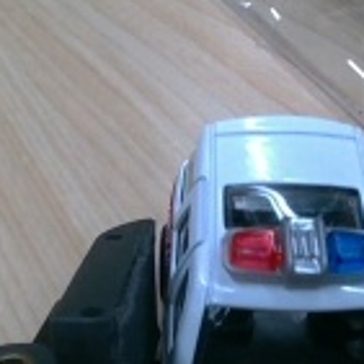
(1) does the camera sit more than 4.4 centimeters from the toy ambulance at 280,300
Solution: Yes
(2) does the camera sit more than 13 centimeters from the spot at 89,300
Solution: No
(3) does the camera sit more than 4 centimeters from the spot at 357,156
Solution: Yes
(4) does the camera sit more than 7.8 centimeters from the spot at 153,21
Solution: Yes
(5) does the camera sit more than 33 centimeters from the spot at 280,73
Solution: No
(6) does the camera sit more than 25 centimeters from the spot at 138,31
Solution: No
